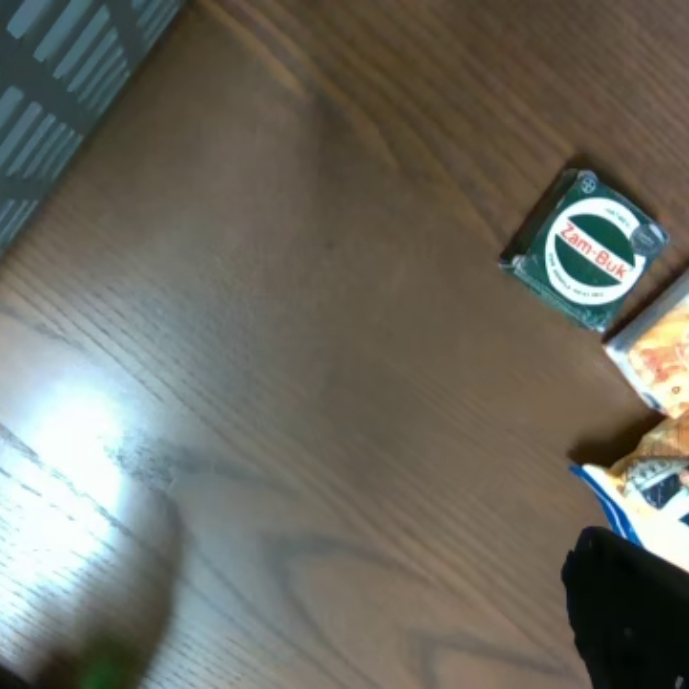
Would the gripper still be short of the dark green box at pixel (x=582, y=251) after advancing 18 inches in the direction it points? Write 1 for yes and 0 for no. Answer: 0
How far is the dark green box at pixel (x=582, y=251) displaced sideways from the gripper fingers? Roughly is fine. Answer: 7 inches right
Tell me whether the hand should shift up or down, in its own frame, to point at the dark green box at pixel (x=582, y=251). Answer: down
